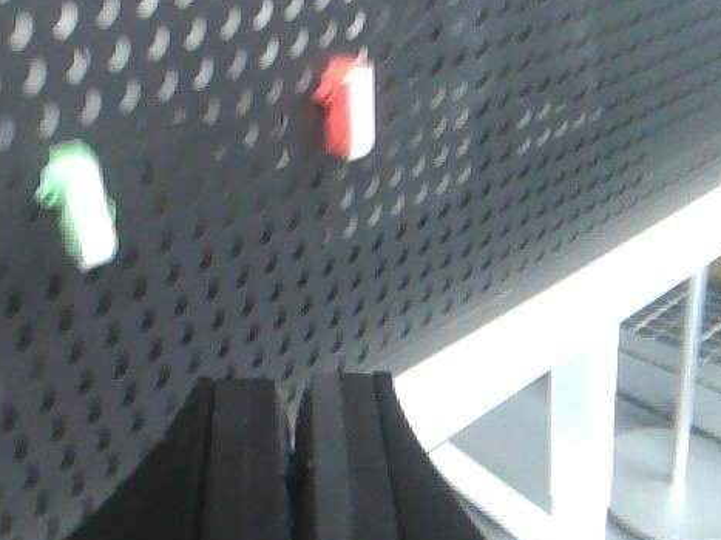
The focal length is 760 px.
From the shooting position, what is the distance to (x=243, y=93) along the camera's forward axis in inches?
12.27

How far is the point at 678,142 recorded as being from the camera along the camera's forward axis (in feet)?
1.802

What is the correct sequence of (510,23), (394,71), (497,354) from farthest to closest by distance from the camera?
(497,354)
(510,23)
(394,71)

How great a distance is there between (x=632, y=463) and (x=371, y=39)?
1270 mm

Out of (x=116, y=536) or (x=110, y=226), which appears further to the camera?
(x=110, y=226)

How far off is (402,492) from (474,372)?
0.366 meters

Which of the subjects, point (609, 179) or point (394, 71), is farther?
point (609, 179)

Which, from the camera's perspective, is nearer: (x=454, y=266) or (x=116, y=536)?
(x=116, y=536)

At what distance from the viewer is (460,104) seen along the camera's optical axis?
0.399m

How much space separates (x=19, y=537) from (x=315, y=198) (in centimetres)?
19.5

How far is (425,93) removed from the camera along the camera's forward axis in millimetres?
380

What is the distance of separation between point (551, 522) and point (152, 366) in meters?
1.127

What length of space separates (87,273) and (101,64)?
8.0 centimetres

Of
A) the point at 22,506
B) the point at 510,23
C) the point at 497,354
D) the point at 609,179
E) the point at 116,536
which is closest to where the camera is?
the point at 116,536

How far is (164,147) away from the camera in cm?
29.5

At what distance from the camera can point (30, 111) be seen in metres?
0.256

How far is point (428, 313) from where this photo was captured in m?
0.421

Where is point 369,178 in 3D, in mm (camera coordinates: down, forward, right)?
(-46, 377, 5)

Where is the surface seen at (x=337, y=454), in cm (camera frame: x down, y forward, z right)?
(2.2, 9.2, -0.3)

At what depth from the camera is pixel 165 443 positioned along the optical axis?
0.091 meters

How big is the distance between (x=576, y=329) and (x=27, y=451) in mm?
327

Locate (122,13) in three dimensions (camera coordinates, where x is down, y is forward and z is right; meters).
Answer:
(-0.093, 0.266, -0.086)

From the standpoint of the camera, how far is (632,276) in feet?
1.728
